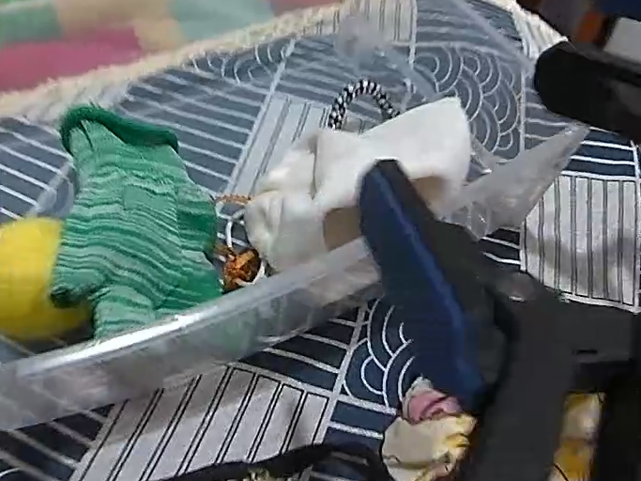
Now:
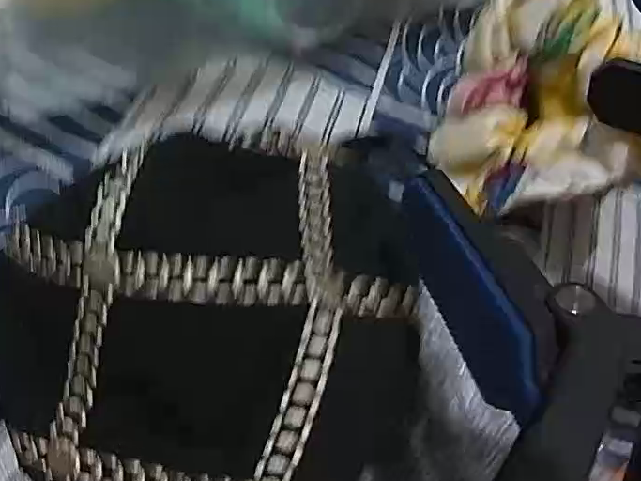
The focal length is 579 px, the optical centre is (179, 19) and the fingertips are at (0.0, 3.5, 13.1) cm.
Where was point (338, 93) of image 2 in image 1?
[299, 399]
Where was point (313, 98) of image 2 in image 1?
[275, 407]
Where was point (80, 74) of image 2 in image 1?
[56, 395]
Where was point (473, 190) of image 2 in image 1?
out of view
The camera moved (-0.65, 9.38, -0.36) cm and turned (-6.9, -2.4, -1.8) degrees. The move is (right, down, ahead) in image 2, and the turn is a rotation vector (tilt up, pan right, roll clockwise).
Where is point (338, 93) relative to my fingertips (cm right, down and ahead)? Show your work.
In image 1: (299, 399)
Lens distortion: too large to triangulate
Depth by eye ≈ 19.9 cm
Right of the camera = (x - centre x) · depth / focal length = (338 - 179) · 19.9 / 579 = 5.5 cm
Down from the camera = (y - centre y) · depth / focal length = (93 - 19) · 19.9 / 579 = 2.5 cm
From the fingertips = (right, down, depth) - fingertips = (5.5, 2.5, 19.9) - (0.0, 3.5, 13.1) = (5.5, -1.0, 6.8) cm
Between the fingers? no
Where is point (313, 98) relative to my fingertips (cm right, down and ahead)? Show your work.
In image 1: (275, 407)
Lens distortion: too large to triangulate
Depth by eye ≈ 19.8 cm
Right of the camera ≈ 4.7 cm
Down from the camera ≈ 2.8 cm
From the fingertips = (right, down, depth) - fingertips = (4.7, 2.8, 19.8) - (0.0, 3.5, 13.1) = (4.7, -0.7, 6.7) cm
Between the fingers? no
